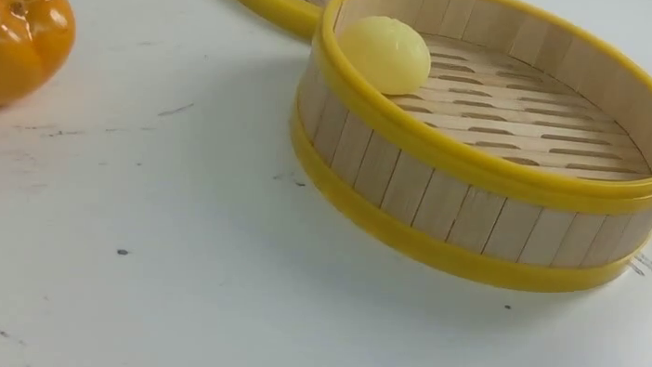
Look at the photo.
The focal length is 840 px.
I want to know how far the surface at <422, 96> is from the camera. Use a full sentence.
The camera sees the surface at <422, 96> at a depth of 478 mm.
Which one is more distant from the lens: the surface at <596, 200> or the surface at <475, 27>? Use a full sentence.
Of the surface at <596, 200> and the surface at <475, 27>, the one farther from the camera is the surface at <475, 27>.
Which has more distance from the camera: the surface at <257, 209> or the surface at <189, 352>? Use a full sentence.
Given the surface at <189, 352> and the surface at <257, 209>, the farther one from the lens is the surface at <257, 209>.
